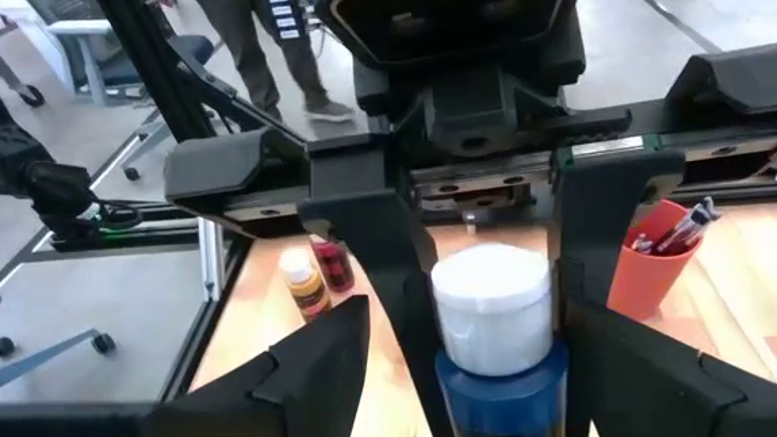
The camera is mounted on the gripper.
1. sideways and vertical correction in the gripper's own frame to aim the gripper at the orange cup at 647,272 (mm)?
right: 178 millimetres, down: 105 millimetres
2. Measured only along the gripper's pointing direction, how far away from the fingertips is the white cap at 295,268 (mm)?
approx. 287 millimetres
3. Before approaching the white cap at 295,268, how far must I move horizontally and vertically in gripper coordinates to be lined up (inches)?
left: 5.5 inches, down: 4.6 inches
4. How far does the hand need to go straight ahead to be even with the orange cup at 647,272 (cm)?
approx. 25.2 centimetres
